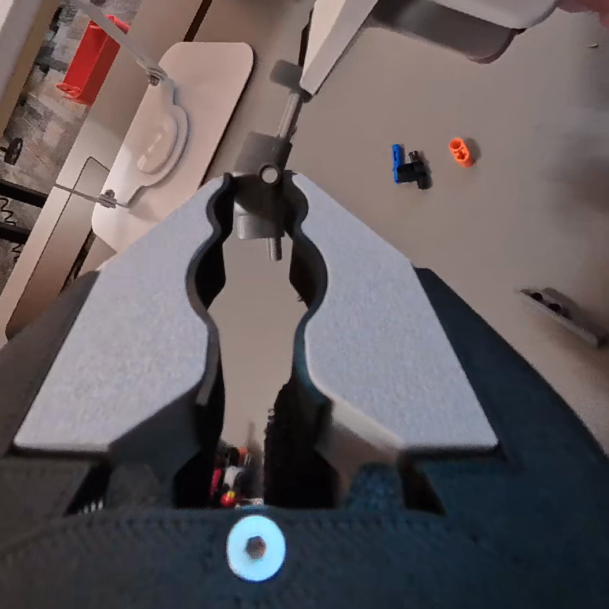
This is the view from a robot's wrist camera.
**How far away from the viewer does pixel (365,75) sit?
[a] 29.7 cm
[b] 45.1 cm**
[a] 29.7 cm

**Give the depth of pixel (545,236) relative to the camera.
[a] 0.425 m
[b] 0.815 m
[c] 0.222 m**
[c] 0.222 m

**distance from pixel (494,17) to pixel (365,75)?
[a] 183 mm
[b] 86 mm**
[a] 183 mm

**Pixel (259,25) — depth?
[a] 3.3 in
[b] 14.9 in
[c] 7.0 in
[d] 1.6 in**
[b] 14.9 in

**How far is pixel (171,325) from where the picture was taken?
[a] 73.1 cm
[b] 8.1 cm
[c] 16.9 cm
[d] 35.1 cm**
[b] 8.1 cm

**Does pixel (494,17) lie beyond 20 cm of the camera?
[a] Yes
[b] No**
[b] No

